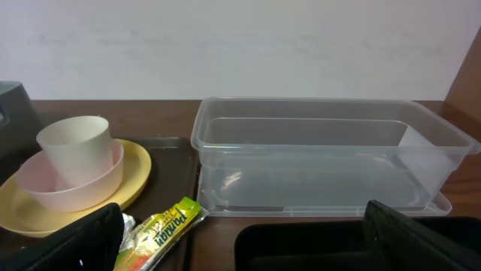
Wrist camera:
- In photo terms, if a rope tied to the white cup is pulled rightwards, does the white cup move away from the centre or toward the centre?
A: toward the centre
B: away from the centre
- A
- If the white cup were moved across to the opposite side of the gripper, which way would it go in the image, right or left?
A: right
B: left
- A
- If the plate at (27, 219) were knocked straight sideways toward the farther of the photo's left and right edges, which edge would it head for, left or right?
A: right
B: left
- A
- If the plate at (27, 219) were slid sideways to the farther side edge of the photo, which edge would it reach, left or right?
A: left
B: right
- B
